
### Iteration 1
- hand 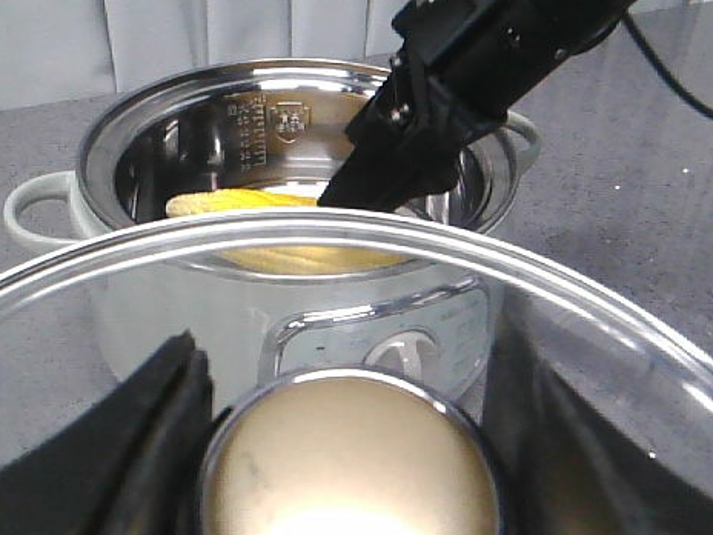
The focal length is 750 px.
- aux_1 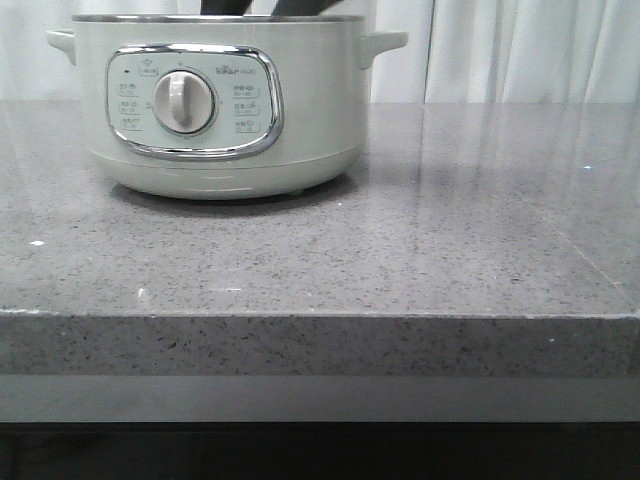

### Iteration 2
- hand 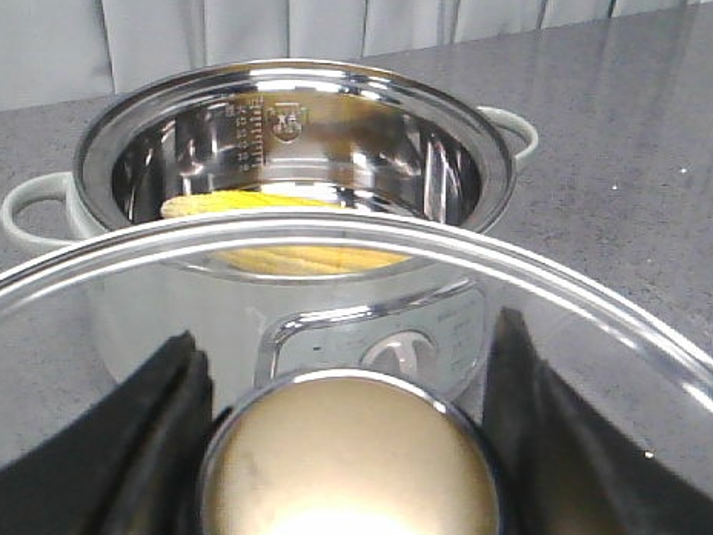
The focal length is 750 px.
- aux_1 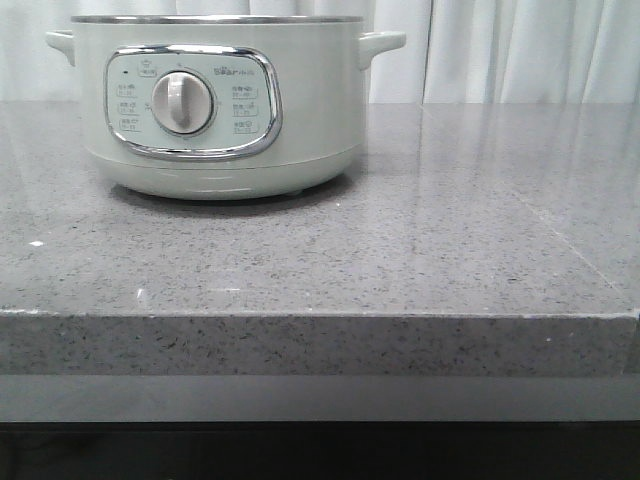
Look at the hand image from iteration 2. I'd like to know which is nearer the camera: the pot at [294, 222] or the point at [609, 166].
The pot at [294, 222].
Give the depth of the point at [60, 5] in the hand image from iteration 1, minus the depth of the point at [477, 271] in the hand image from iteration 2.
0.472 m.
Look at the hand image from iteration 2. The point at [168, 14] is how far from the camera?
Roughly 0.725 m.
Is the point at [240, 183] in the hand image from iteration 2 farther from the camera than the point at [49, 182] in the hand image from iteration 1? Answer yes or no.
Yes.
